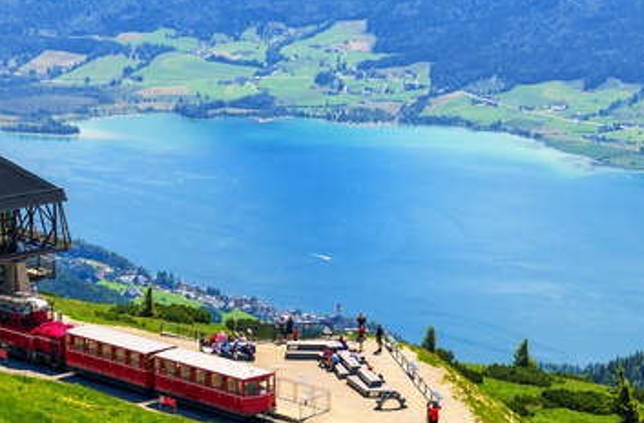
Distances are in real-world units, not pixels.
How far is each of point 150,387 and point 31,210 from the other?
47.7 ft

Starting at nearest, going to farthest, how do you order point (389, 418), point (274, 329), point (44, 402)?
point (44, 402), point (389, 418), point (274, 329)

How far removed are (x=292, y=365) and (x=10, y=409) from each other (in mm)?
23759

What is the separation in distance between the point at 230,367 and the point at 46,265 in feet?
67.1

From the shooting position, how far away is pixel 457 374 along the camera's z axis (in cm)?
6504

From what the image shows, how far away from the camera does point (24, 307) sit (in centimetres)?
6033

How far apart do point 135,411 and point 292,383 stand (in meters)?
12.0

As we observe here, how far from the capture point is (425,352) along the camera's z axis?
68233 millimetres

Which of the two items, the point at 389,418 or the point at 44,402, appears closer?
the point at 44,402

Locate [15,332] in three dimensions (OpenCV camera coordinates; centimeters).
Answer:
(-1337, 530, 5944)

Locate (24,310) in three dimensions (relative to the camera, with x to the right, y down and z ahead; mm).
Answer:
(-13145, 4395, 60263)

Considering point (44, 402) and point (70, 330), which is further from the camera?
point (70, 330)

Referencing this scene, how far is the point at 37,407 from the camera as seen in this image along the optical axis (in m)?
42.7

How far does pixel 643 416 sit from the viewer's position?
73.8 metres

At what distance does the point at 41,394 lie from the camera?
4784 centimetres

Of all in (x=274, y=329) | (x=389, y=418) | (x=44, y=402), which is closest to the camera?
(x=44, y=402)

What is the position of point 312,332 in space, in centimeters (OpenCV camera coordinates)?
(-48, 628, 7137)

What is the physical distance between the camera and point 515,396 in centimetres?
7485

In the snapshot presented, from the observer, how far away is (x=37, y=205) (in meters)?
66.2

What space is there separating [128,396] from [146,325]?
16.5 metres

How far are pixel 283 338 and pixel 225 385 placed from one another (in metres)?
15.5

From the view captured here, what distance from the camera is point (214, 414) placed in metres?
54.4
